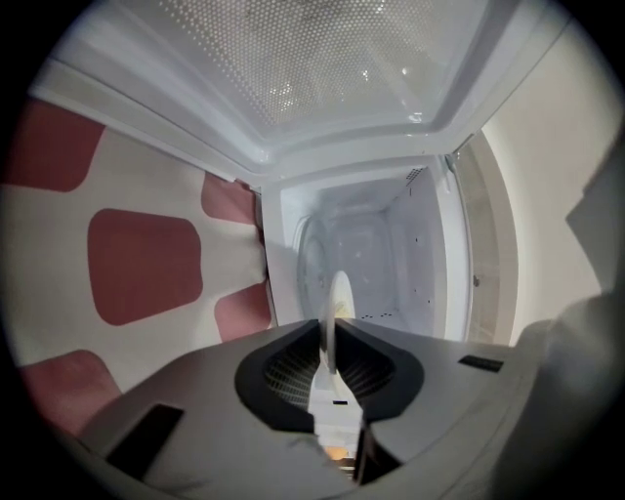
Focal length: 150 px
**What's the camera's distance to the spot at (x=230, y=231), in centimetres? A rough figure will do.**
Maybe 14 cm.

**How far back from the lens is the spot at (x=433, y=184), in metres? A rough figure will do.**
Looks like 0.13 m.

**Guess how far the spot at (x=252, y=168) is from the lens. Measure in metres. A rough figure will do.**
Estimated at 0.12 m.

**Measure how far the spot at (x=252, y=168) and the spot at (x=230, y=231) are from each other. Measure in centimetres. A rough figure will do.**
7 cm or so.

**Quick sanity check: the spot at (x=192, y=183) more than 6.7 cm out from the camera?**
Yes

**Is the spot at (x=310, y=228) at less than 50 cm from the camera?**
Yes

